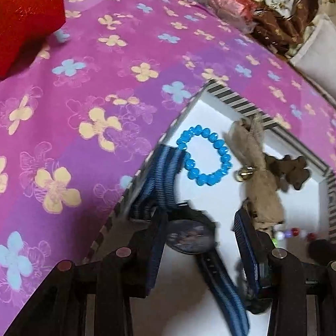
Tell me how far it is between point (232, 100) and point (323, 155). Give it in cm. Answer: 24cm.
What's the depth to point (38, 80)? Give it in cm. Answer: 18cm.
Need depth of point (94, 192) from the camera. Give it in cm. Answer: 16cm.
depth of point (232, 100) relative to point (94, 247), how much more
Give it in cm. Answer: 12cm.
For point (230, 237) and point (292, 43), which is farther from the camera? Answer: Point (292, 43).
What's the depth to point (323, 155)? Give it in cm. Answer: 30cm.
